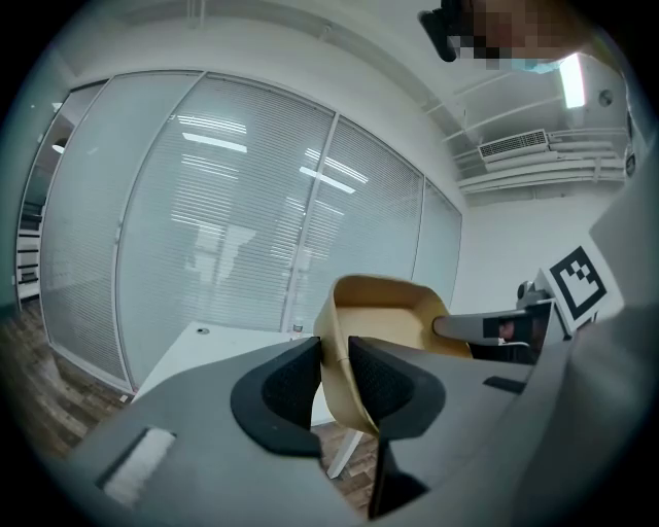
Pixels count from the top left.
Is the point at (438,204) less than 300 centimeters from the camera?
yes
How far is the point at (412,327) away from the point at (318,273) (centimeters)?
It comes to 83.1 centimeters.
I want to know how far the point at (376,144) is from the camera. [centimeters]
About 113.7 centimeters from the camera.
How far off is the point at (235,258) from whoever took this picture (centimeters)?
The camera is 76.4 centimeters from the point at (235,258).
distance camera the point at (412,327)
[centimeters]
About 17.2 centimeters from the camera.
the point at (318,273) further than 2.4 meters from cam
no
